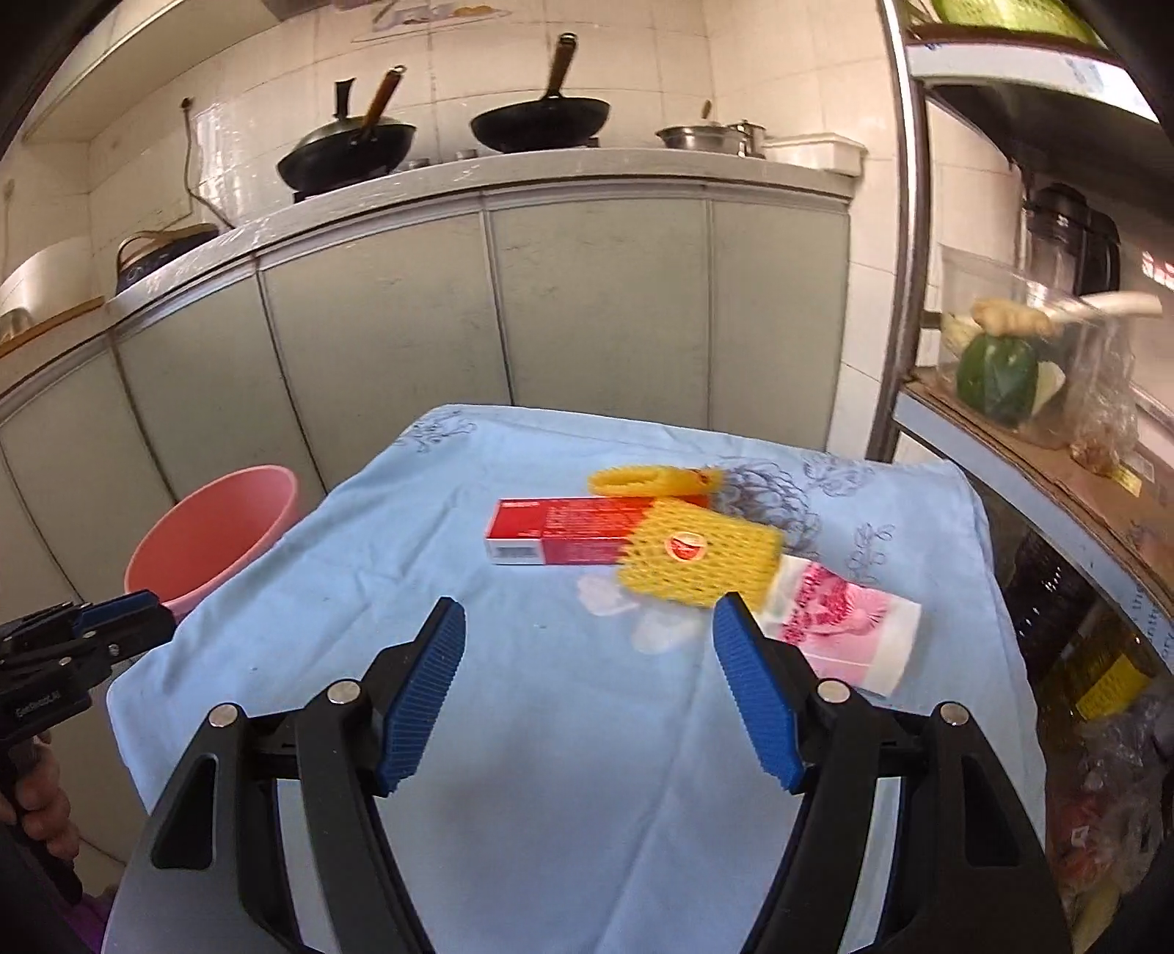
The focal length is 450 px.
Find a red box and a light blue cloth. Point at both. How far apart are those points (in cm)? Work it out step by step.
Red box: at (556, 531), depth ≈ 26.2 cm
Light blue cloth: at (588, 800), depth ≈ 15.3 cm
Gap across the image ≈ 10.4 cm
Depth gap = 26.2 - 15.3 = 10.9 cm
Straight-line distance = sqrt(gap across the image^2 + depth gap^2) = sqrt(10.4^2 + 10.9^2) = 15.1 cm
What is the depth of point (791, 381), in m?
0.93
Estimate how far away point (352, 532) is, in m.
0.31
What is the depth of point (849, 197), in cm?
71.0
